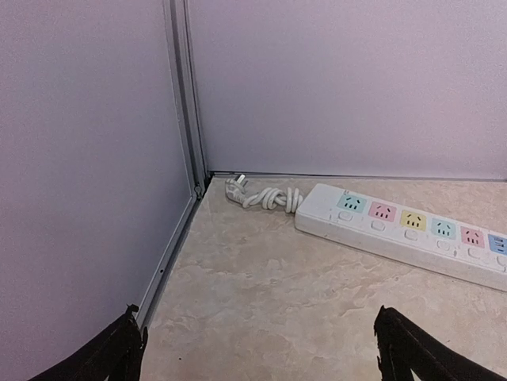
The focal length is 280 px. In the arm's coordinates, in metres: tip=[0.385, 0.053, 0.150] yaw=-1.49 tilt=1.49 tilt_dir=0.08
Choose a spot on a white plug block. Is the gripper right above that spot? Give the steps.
White plug block: pixel (420, 238)
Spot straight below the gripper: below the picture
Gap right in the picture ≈ 0.184 m
Gap up in the picture ≈ 0.156 m
Picture right, in the arm's axes = (cos(yaw), sin(yaw)) = (cos(-1.49), sin(-1.49)) = (0.081, -0.997)
Picture up, in the arm's axes = (-sin(yaw), cos(yaw)) = (0.997, 0.081)
Move = gap right × picture right + gap up × picture up = 0.184 × (0.081, -0.997) + 0.156 × (0.997, 0.081) = (0.170, -0.171) m
New position = tip + move = (0.385, 0.053) + (0.170, -0.171) = (0.555, -0.118) m
Length of the move = √(0.170² + (-0.171)²) = 0.241 m
Lined up (within 0.02 m)? 0.241 ≥ 0.02, so no
